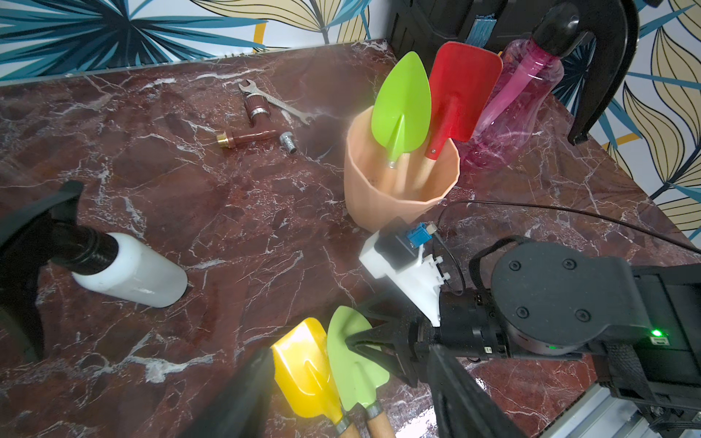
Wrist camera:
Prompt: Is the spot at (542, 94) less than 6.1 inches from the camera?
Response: no

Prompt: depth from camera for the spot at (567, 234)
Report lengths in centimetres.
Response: 43.8 centimetres.

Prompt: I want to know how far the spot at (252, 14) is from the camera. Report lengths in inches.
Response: I'd say 18.2 inches.

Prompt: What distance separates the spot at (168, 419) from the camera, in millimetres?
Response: The camera is 250 millimetres from the spot at (168, 419).

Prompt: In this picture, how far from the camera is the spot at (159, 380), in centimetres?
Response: That's 26.1 centimetres.

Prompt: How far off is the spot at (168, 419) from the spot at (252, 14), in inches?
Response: Roughly 23.3 inches in a straight line.

